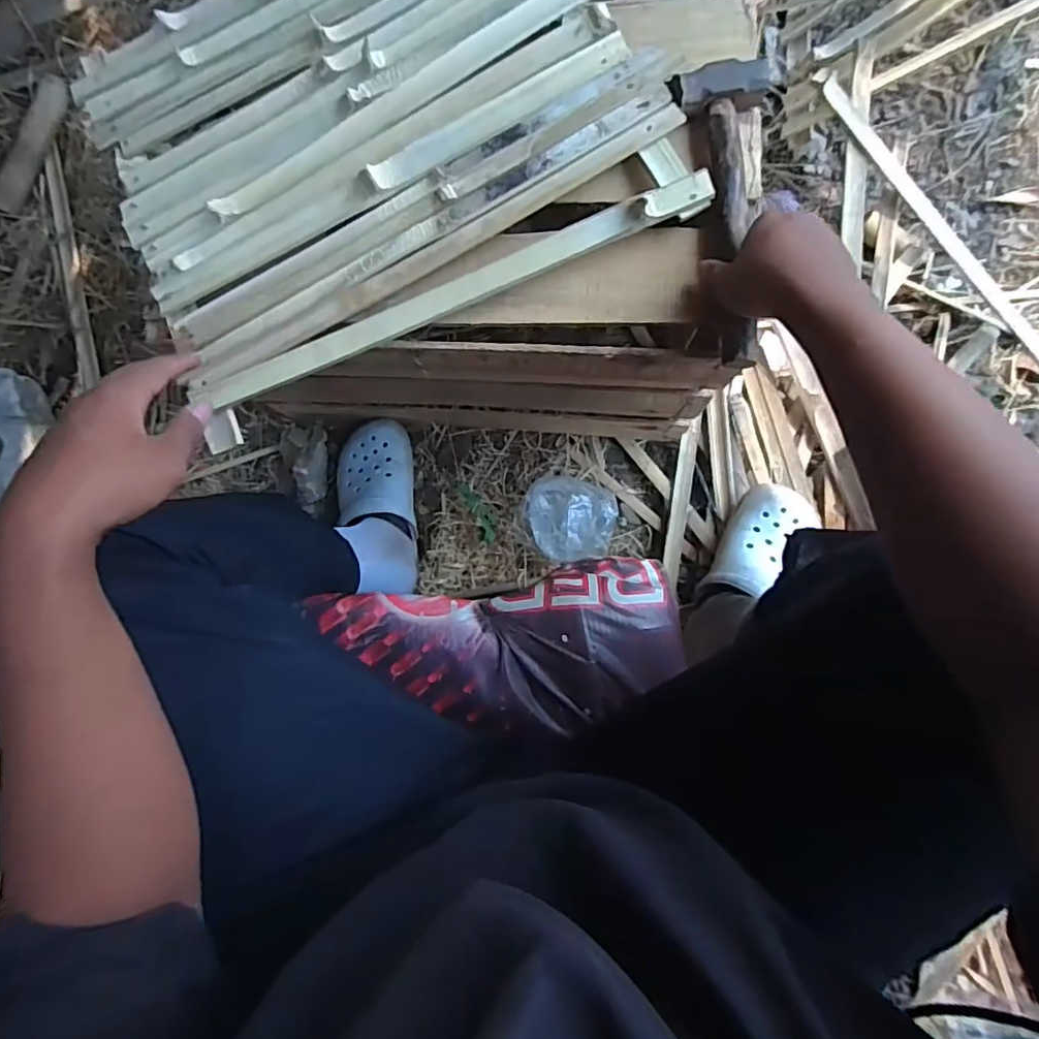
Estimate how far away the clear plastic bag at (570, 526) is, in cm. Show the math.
Edge pixels: (522, 519), (618, 519)
Actual span: about 13.4 cm
Span in the image = 618 - 522 = 96 px
Focal length: about 580 px
Depth = focal length * actual span / span in the image = 580 * 13.4 / 96 = 81.0 cm
